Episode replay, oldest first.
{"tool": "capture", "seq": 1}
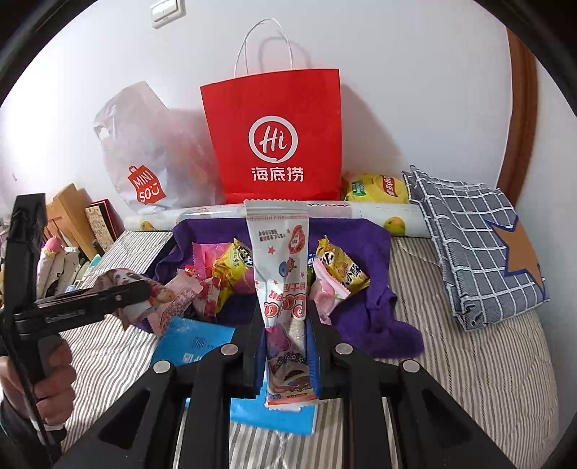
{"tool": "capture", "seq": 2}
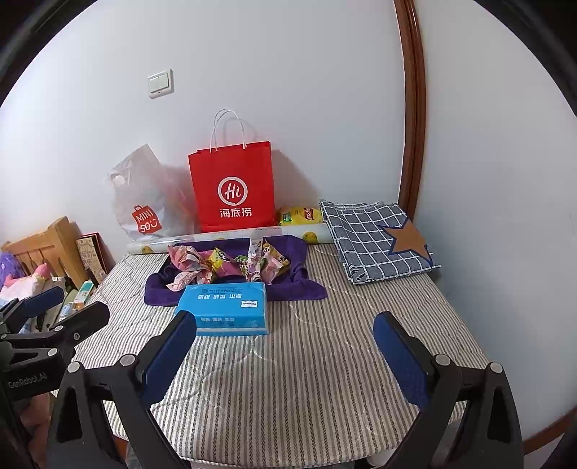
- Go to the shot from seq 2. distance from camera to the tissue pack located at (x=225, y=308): 34 centimetres
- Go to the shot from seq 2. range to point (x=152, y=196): 53 centimetres
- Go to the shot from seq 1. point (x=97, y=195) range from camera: 62 centimetres
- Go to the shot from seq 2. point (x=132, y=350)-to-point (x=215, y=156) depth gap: 22 centimetres
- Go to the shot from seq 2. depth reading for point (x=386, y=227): 60 centimetres
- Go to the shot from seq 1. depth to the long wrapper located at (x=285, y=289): 9 centimetres
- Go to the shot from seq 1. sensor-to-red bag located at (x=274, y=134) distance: 33 centimetres
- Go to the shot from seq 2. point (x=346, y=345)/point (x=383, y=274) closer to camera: point (x=346, y=345)
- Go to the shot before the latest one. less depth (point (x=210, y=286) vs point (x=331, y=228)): point (x=210, y=286)
